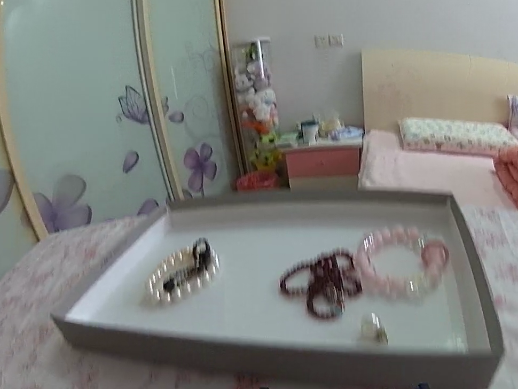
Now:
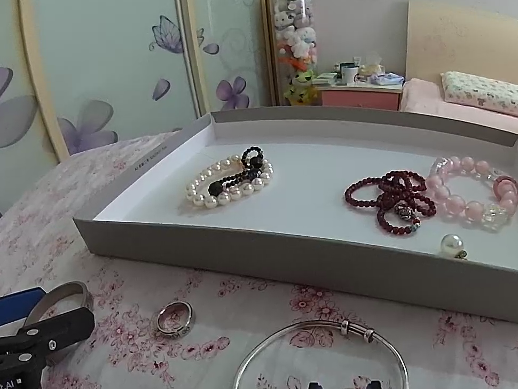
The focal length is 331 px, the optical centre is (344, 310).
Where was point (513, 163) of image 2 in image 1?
[447, 222]
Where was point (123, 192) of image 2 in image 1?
[92, 289]
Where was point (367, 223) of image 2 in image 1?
[297, 311]
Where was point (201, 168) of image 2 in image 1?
[158, 261]
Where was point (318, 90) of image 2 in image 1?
[282, 151]
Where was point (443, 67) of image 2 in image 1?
[400, 114]
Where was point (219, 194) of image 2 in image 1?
[172, 291]
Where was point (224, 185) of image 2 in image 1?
[177, 282]
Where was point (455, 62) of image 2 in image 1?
[411, 107]
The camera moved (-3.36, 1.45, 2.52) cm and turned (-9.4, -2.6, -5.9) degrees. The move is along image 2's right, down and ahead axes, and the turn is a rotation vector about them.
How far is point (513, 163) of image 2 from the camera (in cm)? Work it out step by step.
Match in image 1: (447, 222)
Lens distortion: too large to triangulate
Estimated depth ≈ 24.9 cm
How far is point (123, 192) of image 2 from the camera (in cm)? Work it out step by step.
Match in image 1: (92, 289)
Lens distortion: too large to triangulate
Estimated depth ≈ 21.8 cm
